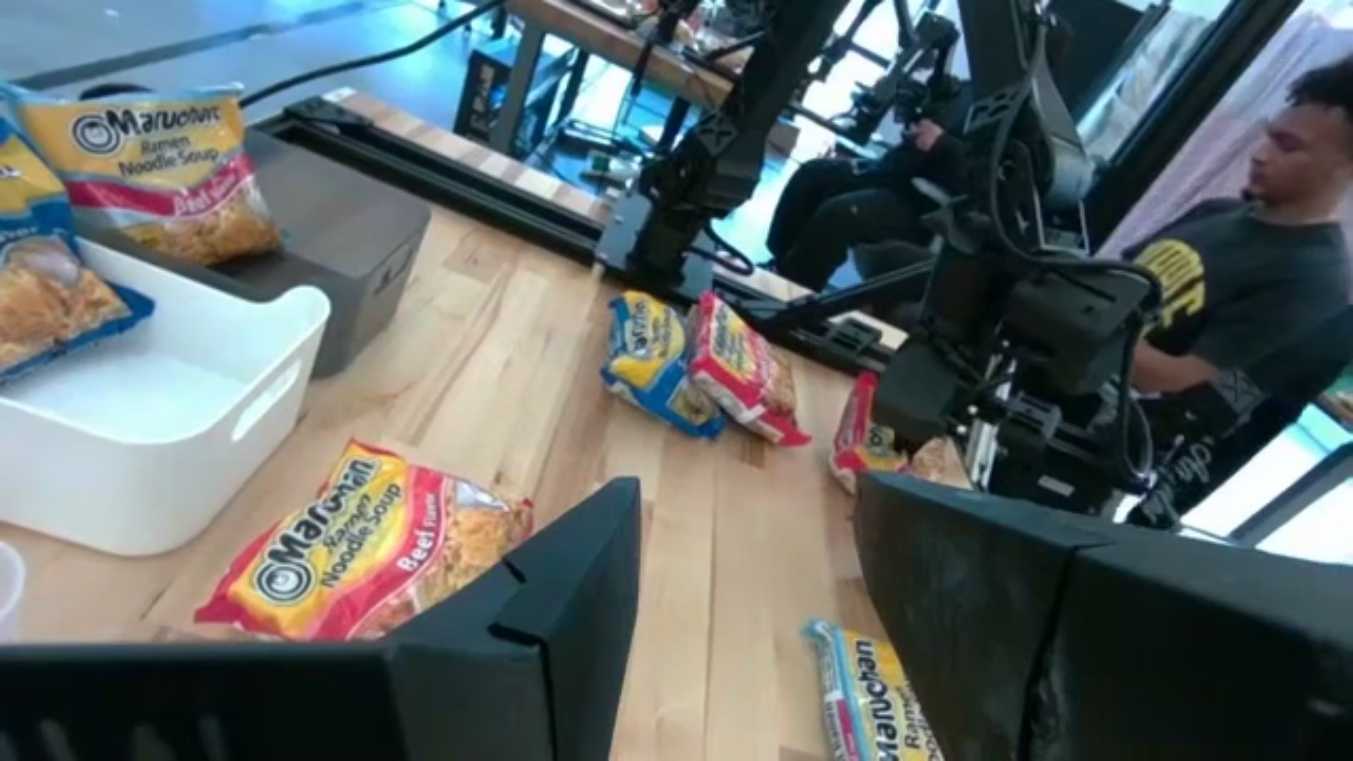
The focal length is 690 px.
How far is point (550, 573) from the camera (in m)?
0.071
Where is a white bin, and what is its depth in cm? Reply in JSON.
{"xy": [149, 421], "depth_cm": 35.0}
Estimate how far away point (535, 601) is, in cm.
6.5
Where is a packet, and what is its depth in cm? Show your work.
Position in the image: (645, 377)
Endpoints: (612, 389), (686, 358)
Apparent size = sqrt((686 - 612)^2 + (389 - 358)^2) = 80 px
True size: about 6.4 cm
Distance from the camera = focal length * true size / apparent size = 690 * 6.4 / 80 = 55.2 cm
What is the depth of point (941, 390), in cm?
47.5
